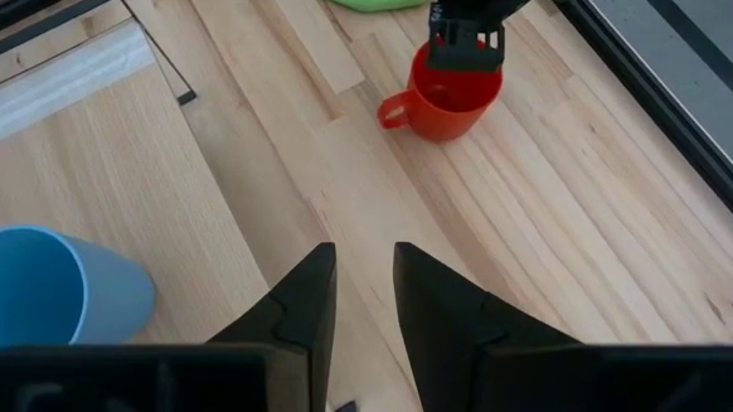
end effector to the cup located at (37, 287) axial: 11.9 cm
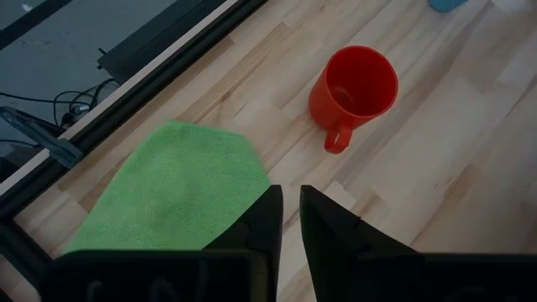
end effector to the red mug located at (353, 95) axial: 28.7 cm
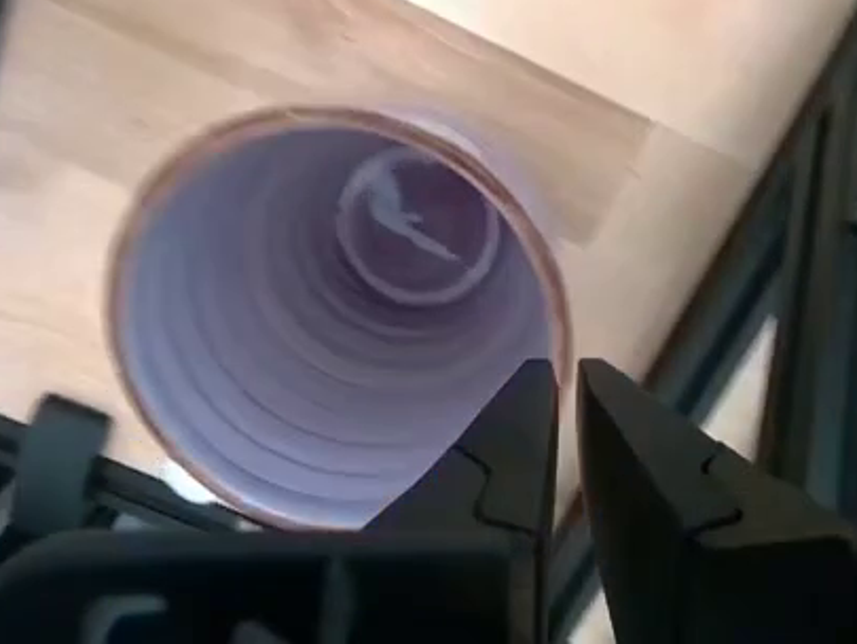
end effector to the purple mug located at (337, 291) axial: 10.0 cm
